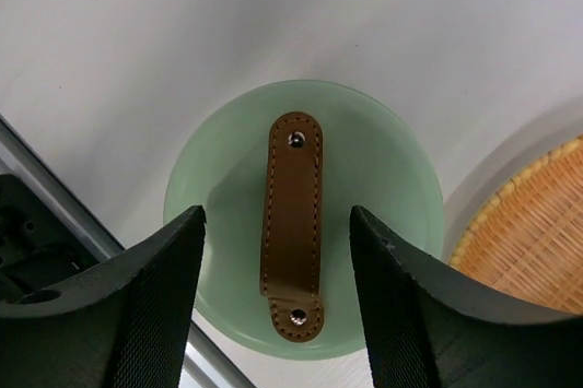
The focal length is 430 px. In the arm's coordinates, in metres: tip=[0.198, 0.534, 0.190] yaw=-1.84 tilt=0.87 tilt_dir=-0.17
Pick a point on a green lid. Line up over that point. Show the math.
Green lid: pixel (379, 168)
Going straight down, the gripper lands at: (274, 211)
Offset right in the image ≈ 0.037 m
Offset up in the image ≈ 0.014 m
Image right, in the arm's axes = (cos(yaw), sin(yaw)) = (cos(-1.84), sin(-1.84)) = (-0.266, -0.964)
Image up, in the arm's axes = (-sin(yaw), cos(yaw)) = (0.964, -0.266)
Move = offset right × image right + offset up × image up = 0.037 × (-0.266, -0.964) + 0.014 × (0.964, -0.266) = (0.004, -0.039) m
Goal = tip + move = (0.198, 0.534) + (0.004, -0.039) = (0.202, 0.495) m
Length of the move = √(0.004² + (-0.039)²) = 0.039 m
Lined up before the move (within 0.02 m)? 0.039 ≥ 0.02, so no
